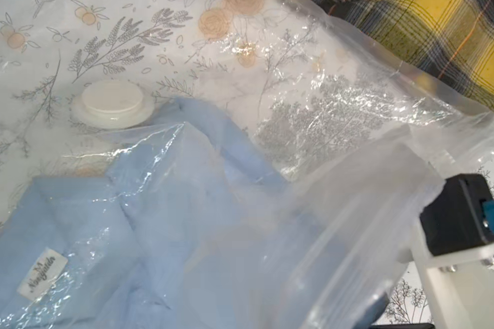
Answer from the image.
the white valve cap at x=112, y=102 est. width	4.0 cm
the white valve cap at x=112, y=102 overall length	6.3 cm
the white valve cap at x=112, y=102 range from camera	27.1 cm
